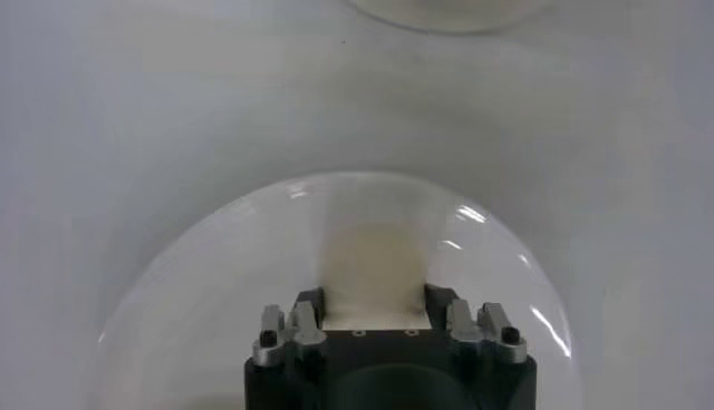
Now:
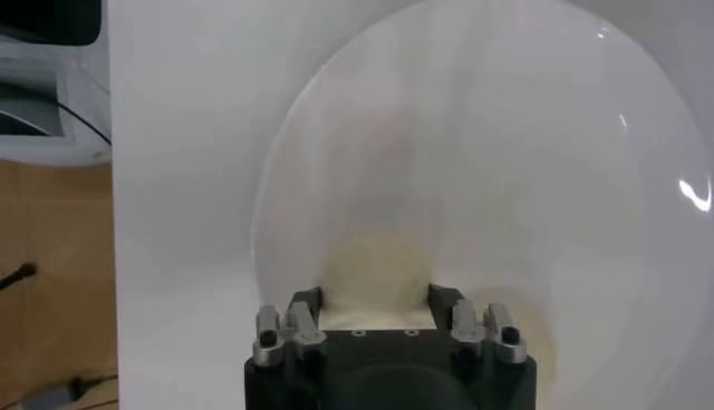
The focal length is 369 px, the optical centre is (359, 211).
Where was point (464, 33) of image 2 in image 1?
[333, 204]
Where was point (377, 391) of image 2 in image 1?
on the gripper
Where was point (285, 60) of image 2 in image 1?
[146, 213]
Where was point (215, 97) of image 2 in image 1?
[63, 248]
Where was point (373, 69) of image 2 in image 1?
[233, 235]
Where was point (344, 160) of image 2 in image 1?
[198, 323]
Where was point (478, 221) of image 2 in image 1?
hidden
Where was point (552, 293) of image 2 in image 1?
out of view
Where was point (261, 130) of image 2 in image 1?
[113, 285]
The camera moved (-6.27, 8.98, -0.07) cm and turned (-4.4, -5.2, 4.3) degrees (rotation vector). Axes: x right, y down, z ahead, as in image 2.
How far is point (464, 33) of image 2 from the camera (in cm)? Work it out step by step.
In image 1: (333, 204)
Lens distortion: small
Corrected for the turn = (333, 204) rotated by (4.4, 5.2, -4.3) degrees = (365, 176)
Disparity in y = 176 - 33 = 143 px
Pixels from centre = 176 - 211 = -35 px
Depth = (focal length * move down - pixels from centre * move ahead) / disparity = (369 * 8.98 - (-35) * (-0.07)) / 143 = (3313.62 - 2.45) / 143 = 3311.17 / 143 = 23.2 cm
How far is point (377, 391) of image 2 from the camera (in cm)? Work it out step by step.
In image 1: it moves with the camera, so can't triangulate
Depth by eye ~ 12.8 cm
